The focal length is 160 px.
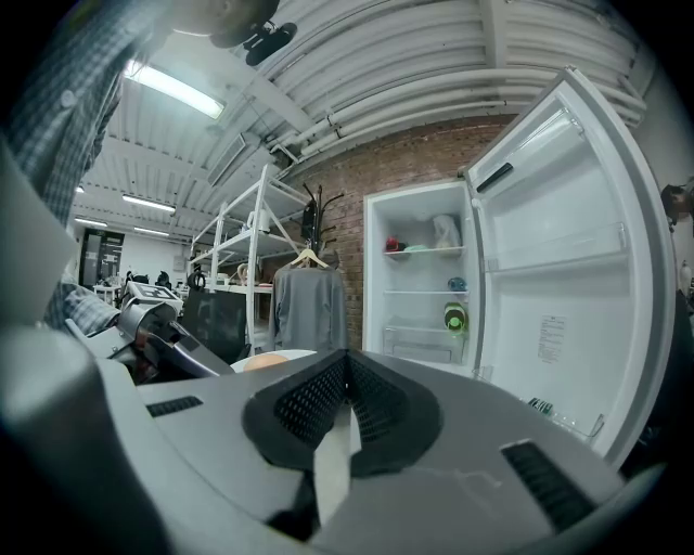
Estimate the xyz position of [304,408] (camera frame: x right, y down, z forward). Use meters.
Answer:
(-0.021, 0.065, 0.065)

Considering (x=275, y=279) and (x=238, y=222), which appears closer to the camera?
(x=275, y=279)

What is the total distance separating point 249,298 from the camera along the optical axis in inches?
40.20

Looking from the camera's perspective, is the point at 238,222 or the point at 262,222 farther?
the point at 238,222

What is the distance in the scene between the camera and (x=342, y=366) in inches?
3.83

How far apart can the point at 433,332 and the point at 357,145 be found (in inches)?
72.83

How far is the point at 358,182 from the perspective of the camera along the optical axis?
1.443m

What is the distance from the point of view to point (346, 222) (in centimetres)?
148.1

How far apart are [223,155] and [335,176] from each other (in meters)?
1.606

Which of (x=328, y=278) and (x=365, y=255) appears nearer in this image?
(x=365, y=255)

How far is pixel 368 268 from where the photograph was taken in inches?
28.26

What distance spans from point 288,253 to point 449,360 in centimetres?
173.4

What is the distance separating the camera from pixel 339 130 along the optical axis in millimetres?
1276

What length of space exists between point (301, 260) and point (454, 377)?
1.029 metres

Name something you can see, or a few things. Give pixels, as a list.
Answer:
- egg [265,361]

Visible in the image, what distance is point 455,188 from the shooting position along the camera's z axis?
54.7 cm

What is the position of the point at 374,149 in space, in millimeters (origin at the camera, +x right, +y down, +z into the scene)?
(260, -1234, 1372)

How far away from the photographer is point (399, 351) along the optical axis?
727mm
